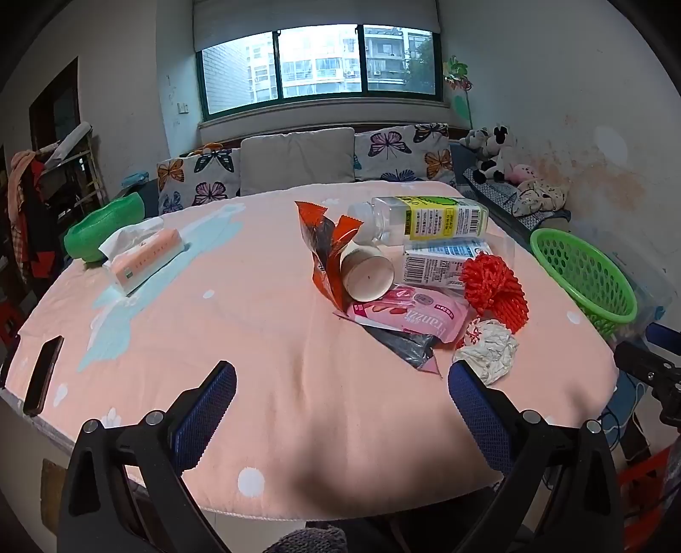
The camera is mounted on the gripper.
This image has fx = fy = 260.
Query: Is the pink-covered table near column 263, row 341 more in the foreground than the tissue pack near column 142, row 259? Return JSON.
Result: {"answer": true}
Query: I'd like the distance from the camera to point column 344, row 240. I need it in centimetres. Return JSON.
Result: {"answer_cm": 21.6}
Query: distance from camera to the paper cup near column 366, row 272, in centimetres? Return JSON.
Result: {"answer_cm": 25.8}
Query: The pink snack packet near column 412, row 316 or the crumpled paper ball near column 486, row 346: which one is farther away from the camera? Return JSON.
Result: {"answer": "pink snack packet"}
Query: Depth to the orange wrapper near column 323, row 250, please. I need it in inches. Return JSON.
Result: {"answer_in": 9.1}
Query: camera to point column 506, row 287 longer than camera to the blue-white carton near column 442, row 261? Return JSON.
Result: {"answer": false}
